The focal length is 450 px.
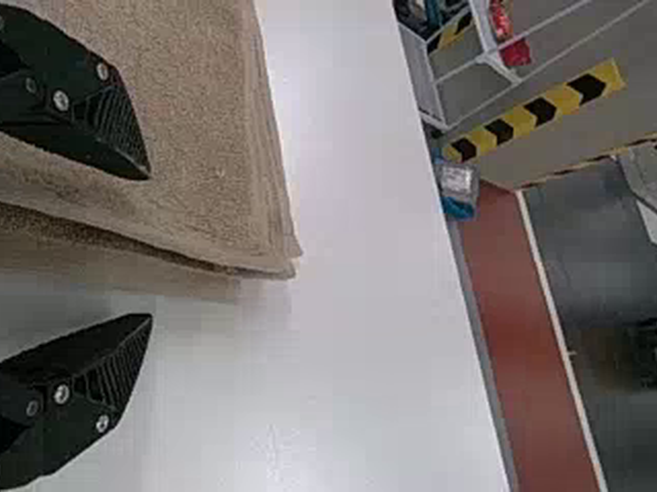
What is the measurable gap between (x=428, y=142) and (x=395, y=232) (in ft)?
6.464

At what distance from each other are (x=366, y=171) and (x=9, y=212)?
0.255 m

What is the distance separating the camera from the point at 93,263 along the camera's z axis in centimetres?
20.2

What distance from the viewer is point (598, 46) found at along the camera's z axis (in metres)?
1.785

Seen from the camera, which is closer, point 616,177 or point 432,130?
point 432,130

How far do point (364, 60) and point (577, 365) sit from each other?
112.38 inches

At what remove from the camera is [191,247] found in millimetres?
223

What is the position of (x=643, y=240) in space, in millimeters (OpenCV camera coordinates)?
(3674, -62, 5316)

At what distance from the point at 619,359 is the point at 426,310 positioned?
3.639 meters

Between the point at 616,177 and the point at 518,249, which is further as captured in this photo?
the point at 616,177

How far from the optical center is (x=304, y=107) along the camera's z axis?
0.343m

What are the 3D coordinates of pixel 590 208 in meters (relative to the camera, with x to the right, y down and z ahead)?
(2.337, -0.342, 4.059)

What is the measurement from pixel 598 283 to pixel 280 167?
12.753 ft

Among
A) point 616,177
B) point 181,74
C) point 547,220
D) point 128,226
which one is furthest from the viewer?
point 616,177

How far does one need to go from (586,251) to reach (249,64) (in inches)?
152.42

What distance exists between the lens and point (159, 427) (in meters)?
0.197

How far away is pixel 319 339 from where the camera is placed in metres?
0.277

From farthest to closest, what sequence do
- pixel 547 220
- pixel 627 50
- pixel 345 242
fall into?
pixel 547 220, pixel 627 50, pixel 345 242

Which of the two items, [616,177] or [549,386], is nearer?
[549,386]

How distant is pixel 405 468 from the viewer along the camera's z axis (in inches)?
11.46

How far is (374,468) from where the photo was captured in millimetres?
273

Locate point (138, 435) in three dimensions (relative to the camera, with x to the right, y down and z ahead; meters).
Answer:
(-0.083, 0.083, 0.190)

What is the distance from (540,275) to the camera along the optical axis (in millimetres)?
2737
